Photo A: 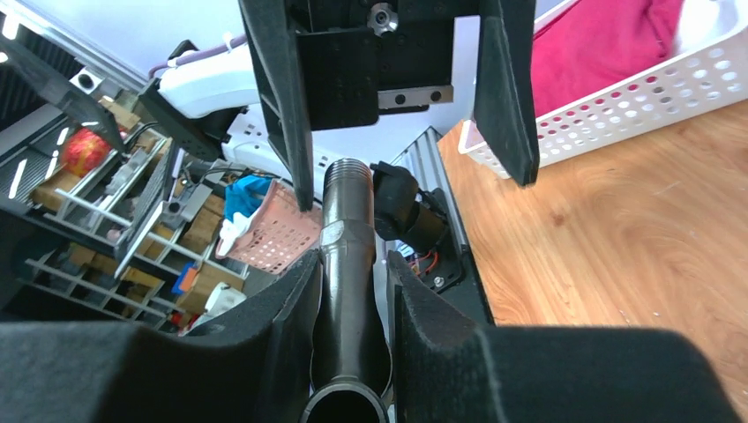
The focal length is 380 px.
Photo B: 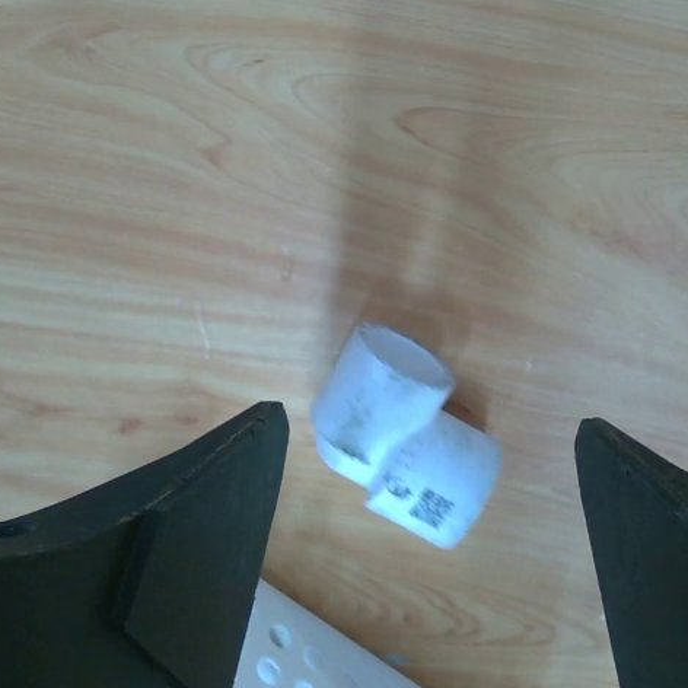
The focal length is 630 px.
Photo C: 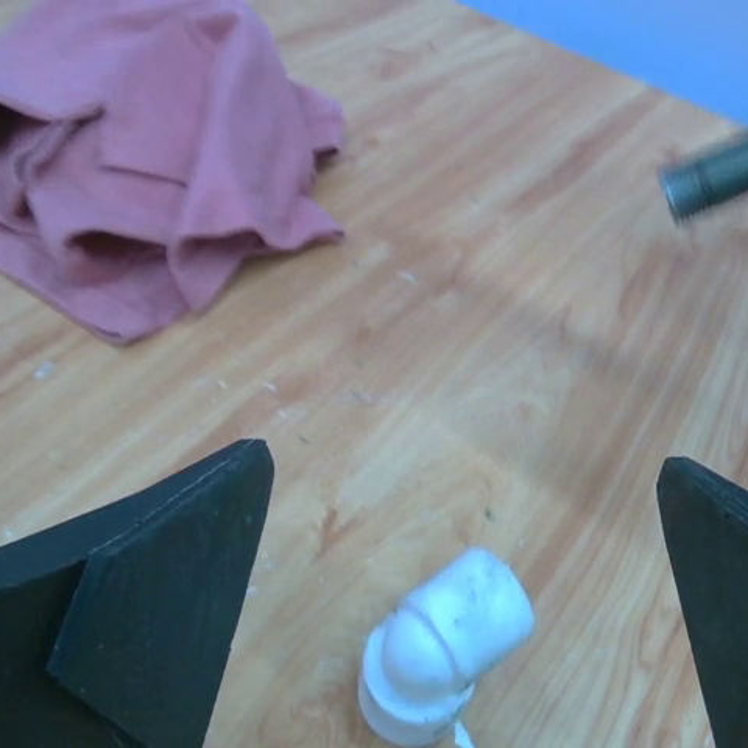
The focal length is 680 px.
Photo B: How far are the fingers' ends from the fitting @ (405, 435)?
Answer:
about 2.6 cm
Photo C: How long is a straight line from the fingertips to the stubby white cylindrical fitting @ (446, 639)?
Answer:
about 6.8 cm
